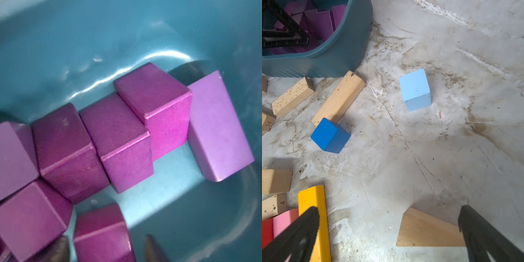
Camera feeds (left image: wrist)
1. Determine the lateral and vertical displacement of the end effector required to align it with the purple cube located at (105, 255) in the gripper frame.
0.2cm left and 0.0cm down should do it.
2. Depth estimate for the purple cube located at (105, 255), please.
Looks like 8.9cm.
